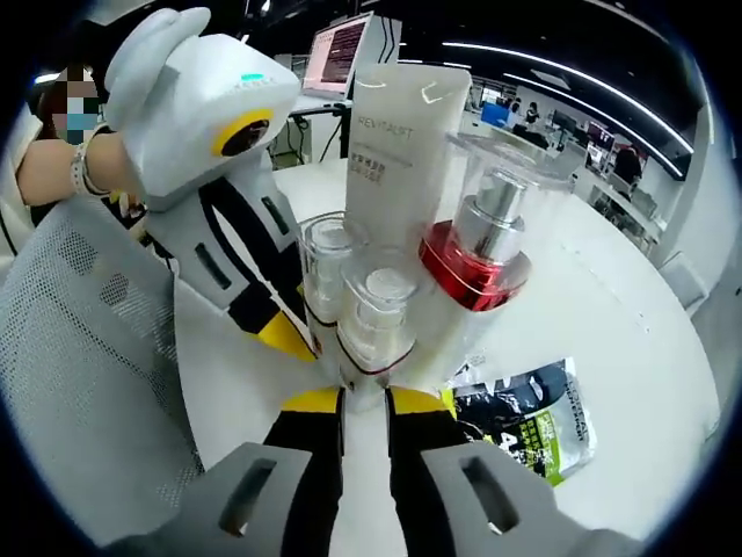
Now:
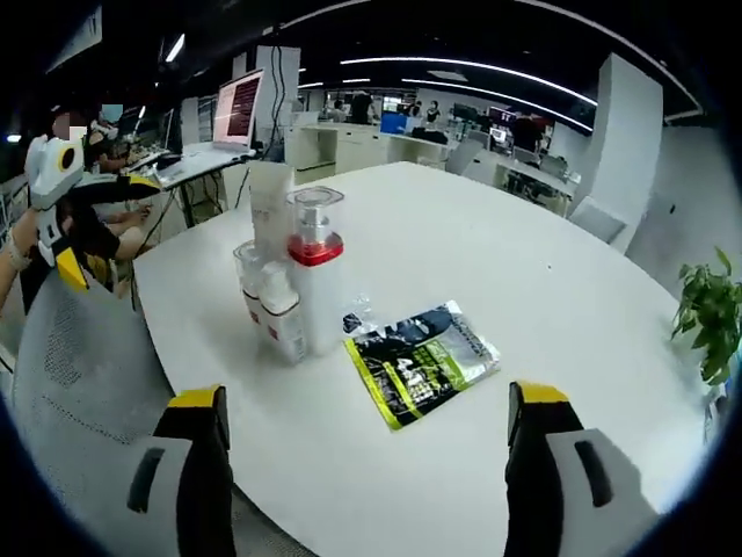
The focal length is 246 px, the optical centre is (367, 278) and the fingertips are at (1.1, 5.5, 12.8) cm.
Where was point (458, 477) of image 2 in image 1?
out of view
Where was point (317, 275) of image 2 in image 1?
[471, 328]
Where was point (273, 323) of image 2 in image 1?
[355, 379]
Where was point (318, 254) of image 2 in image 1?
[489, 291]
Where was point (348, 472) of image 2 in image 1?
out of view
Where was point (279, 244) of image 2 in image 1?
[399, 234]
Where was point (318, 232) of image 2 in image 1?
[501, 239]
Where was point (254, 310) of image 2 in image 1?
[320, 338]
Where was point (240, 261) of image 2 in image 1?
[309, 249]
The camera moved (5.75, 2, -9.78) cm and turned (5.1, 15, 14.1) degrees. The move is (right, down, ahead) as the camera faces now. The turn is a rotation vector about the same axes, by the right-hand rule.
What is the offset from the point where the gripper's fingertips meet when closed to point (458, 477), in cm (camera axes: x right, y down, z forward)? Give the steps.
Same point in image 1: out of view, so can't triangulate
Estimated depth: about 14.9 cm
Right of the camera: about 7.9 cm
Down from the camera: about 17.2 cm
Offset = (right, down, depth) - fingertips = (7.9, 17.2, 14.9) - (1.1, 5.5, 12.8) = (6.8, 11.7, 2.1) cm
Between the fingers? no
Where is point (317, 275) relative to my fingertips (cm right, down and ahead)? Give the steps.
Same point in image 1: (471, 328)
Lens distortion: small
With the camera's turn undone = (471, 328) rotated by (-5.1, -15, -14.1) degrees = (414, 329)
Parallax in x = 414 - 317 = 97 px
Pixels from centre = 414 - 367 = 47 px
Depth = (focal length * move right - pixels from centre * move ahead) / parallax = (246 * 5.75 - 47 * (-9.78)) / 97 = (1414.5 - (-459.66)) / 97 = 1874.16 / 97 = 19.3 cm
Right of the camera = (x - centre x) * depth / focal length = (317 - 367) * 19.3 / 246 = -3.9 cm
Down from the camera = (y - centre y) * depth / focal length = (275 - 278) * 19.3 / 246 = -0.2 cm
Offset = (right, down, depth) - fingertips = (-3.9, -0.2, 19.3) - (1.1, 5.5, 12.8) = (-5.0, -5.7, 6.5) cm
Between the fingers? no
